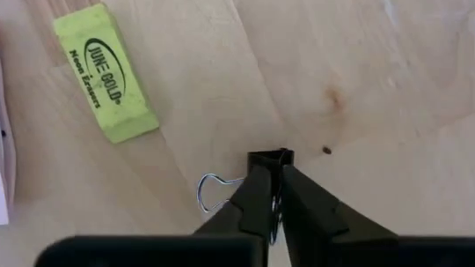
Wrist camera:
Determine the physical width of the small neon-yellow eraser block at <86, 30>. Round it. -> 2 cm or so.
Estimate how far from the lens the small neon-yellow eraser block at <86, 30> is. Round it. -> About 10 cm from the camera.
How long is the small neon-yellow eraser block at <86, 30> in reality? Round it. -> Maybe 5 cm.
